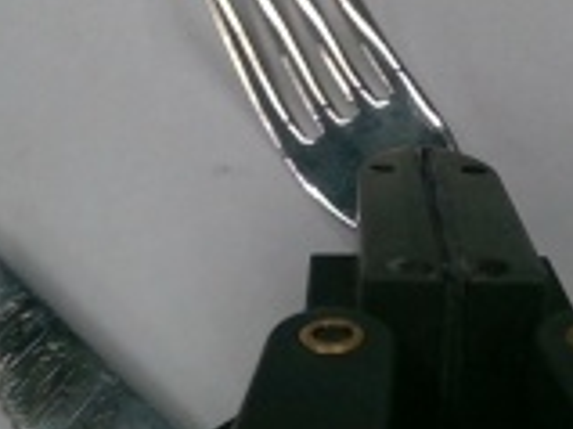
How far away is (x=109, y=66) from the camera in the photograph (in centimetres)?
12.1

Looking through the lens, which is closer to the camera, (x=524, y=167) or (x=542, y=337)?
(x=542, y=337)

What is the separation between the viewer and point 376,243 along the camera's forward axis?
0.078 m

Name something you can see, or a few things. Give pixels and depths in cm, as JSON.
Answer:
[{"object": "fork", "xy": [300, 45], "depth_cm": 12.1}, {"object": "knife", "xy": [27, 344], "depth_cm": 10.6}]

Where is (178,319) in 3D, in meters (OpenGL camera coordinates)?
(-0.014, -0.014, -0.108)

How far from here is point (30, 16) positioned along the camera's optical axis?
0.124 meters

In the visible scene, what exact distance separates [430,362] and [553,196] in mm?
49

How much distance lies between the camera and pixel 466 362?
74mm

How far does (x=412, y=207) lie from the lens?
3.33 inches

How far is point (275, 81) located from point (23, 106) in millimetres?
38

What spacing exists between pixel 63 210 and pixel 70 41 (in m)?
0.028

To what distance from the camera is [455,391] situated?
2.93 inches

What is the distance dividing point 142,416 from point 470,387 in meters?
0.042

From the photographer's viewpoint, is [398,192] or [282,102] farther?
[282,102]

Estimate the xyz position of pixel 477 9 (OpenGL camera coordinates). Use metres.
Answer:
(0.031, 0.033, -0.123)

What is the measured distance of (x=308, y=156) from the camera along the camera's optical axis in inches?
4.48

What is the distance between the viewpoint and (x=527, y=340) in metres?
0.072
